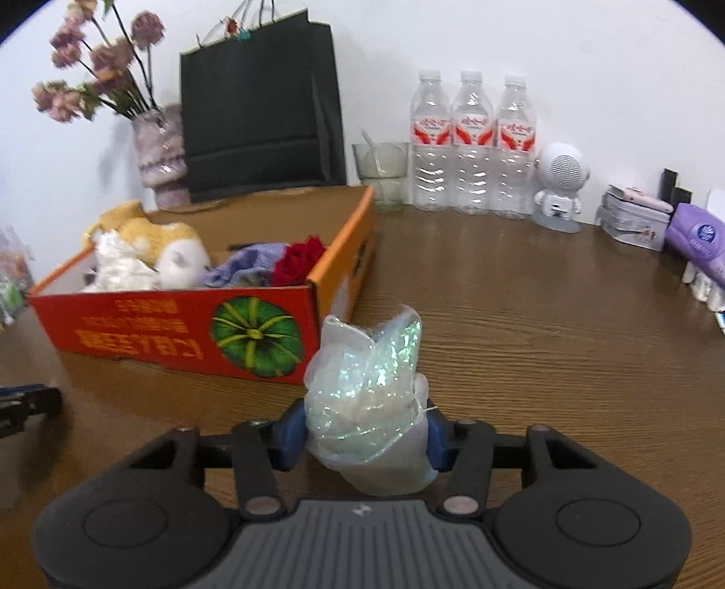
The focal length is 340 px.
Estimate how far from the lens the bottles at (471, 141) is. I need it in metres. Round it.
0.41
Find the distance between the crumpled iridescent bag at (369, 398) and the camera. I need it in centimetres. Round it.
11
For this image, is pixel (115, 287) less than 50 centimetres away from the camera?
Yes.
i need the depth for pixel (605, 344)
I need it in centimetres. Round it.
22
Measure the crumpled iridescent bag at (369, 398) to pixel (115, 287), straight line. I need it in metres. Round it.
0.26
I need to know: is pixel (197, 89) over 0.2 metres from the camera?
Yes.
